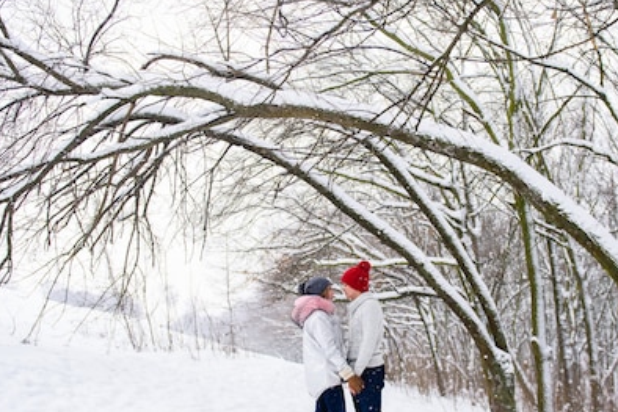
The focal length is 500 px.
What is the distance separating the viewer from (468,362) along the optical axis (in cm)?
1666

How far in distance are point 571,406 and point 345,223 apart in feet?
20.1

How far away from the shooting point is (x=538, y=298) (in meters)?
7.29

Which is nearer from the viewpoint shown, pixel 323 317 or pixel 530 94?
pixel 323 317

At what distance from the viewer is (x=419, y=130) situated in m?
4.18

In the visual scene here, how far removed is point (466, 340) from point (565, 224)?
1456 centimetres

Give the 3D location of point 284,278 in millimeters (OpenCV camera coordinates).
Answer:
(-475, 1494, 10364)

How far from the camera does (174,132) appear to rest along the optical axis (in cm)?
400

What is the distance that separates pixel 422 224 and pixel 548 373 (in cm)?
527

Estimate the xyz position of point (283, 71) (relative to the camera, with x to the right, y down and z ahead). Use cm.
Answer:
(-14, -79, 300)

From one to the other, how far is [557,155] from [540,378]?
24.7ft

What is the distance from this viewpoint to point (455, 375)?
1412 cm

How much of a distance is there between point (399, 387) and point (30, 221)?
28.1 feet

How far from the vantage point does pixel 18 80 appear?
16.7 ft

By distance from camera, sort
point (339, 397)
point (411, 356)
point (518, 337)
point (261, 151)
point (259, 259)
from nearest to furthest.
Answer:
1. point (339, 397)
2. point (261, 151)
3. point (259, 259)
4. point (411, 356)
5. point (518, 337)

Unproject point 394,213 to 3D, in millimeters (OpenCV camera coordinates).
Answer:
(2253, 210, 12915)

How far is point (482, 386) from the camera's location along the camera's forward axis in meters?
14.4

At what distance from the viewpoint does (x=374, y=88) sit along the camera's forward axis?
753cm

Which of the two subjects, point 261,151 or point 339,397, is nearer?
point 339,397

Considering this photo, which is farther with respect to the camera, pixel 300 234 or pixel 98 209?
pixel 300 234

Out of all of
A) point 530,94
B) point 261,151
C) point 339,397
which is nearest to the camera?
point 339,397

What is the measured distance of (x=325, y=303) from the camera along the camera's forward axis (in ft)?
13.0

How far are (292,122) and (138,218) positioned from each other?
178 cm
